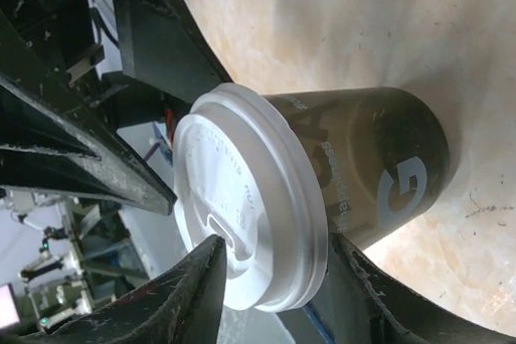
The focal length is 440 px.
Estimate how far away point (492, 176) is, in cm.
18.7
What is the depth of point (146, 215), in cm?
78.3
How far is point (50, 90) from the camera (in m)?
0.152
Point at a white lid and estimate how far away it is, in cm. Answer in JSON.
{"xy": [247, 189], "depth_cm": 13.9}
